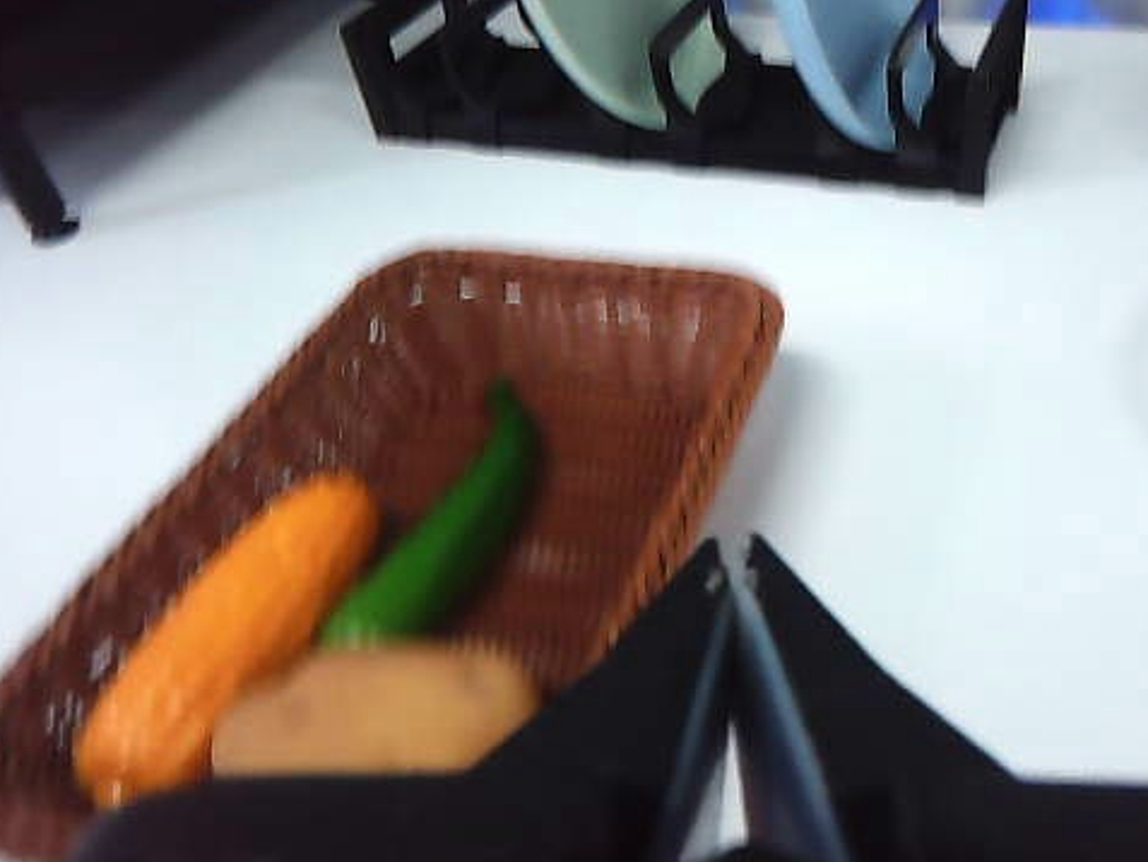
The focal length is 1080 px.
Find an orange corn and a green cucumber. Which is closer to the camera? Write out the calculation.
Orange corn: at (229, 629), depth ~ 34.6 cm
Green cucumber: at (446, 530), depth ~ 38.6 cm
Compare the depths: 34.6 < 38.6
Closer: orange corn
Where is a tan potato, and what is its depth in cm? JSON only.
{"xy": [371, 711], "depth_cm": 30.3}
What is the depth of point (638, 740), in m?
0.084
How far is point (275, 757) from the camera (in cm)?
29.4
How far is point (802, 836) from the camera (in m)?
0.087
